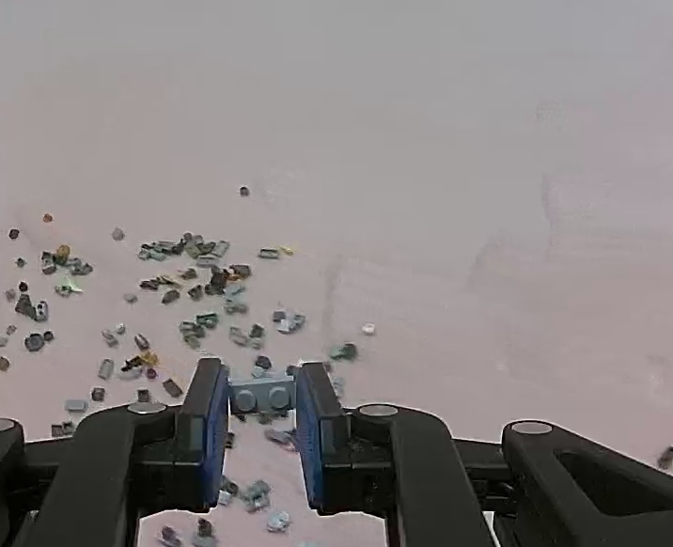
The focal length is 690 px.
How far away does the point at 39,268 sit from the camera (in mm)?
595

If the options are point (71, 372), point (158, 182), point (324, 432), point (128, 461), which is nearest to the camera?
point (128, 461)

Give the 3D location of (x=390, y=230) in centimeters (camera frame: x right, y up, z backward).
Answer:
(4.6, 3.6, -58.9)

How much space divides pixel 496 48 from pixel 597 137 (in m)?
0.183

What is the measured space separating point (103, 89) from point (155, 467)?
77.6cm

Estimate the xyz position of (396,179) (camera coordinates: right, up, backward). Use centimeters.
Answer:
(5.5, 8.5, -63.1)

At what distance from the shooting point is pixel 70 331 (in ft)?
1.791

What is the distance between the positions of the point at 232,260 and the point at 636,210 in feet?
1.169

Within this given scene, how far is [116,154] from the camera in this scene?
2.272ft

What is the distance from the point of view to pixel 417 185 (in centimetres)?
62.0

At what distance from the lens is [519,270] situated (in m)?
0.550

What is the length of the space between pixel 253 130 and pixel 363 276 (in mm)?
226

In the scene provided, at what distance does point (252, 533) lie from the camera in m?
0.429

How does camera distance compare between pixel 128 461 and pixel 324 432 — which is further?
pixel 324 432

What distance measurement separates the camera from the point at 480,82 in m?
0.717

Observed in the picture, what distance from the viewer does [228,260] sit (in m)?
0.582

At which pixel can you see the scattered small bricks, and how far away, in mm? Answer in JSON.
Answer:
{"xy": [190, 273], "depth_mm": 576}

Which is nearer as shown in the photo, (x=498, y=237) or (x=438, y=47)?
(x=498, y=237)
